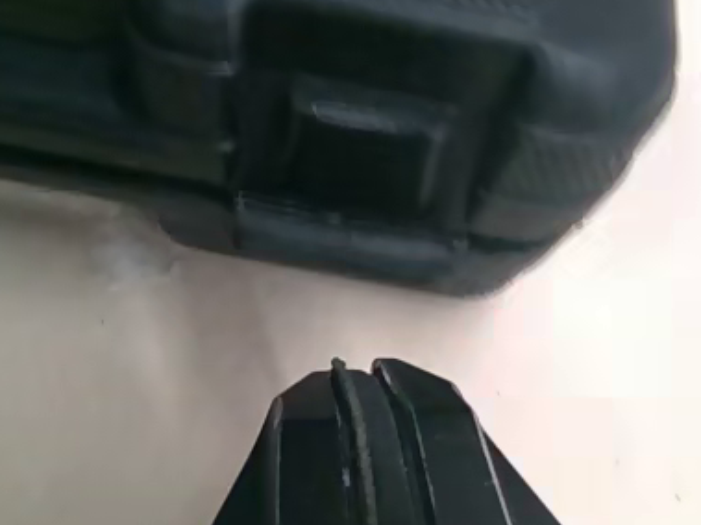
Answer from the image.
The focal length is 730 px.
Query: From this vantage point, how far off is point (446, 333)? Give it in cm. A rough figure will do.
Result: 13 cm
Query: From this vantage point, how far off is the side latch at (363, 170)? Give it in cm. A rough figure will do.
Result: 9 cm
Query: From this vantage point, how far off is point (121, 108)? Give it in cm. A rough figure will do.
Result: 9 cm
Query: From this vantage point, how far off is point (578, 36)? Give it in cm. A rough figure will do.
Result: 8 cm
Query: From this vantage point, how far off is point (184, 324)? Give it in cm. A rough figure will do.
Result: 13 cm
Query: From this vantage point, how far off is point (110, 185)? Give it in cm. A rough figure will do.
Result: 10 cm
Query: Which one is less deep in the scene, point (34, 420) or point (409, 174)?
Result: Point (409, 174)
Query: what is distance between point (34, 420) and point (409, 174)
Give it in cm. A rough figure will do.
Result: 8 cm
